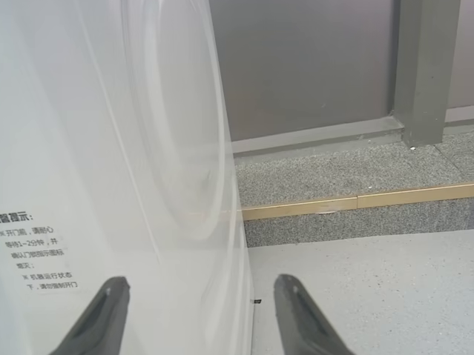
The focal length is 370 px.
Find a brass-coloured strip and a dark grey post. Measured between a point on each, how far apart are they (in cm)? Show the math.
Brass-coloured strip: at (472, 188), depth ≈ 78.6 cm
Dark grey post: at (423, 50), depth ≈ 82.6 cm
Offset in the image plane ≈ 33.3 cm
Depth offset = 82.6 − 78.6 = 4.0 cm
Total distance = √(offset in the image plane² + depth offset²) = √(33.3² + 4.0²) = 33.5 cm
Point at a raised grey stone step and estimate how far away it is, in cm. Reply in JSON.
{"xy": [360, 164], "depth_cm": 95.3}
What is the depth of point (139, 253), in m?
0.218
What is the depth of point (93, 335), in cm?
8.3
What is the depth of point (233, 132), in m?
1.052
